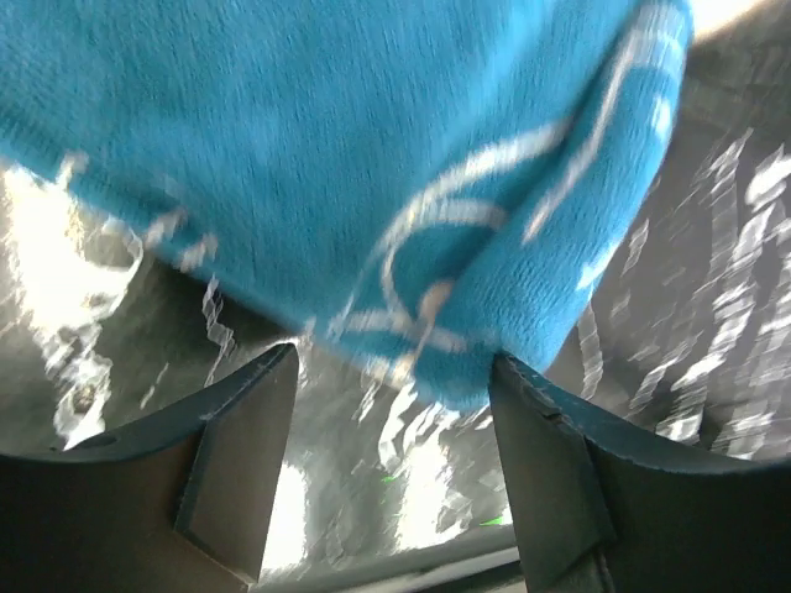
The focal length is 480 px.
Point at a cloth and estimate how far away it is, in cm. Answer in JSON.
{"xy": [410, 179], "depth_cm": 13.5}
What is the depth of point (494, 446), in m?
0.217
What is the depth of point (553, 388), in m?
0.109
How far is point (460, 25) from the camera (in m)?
0.124
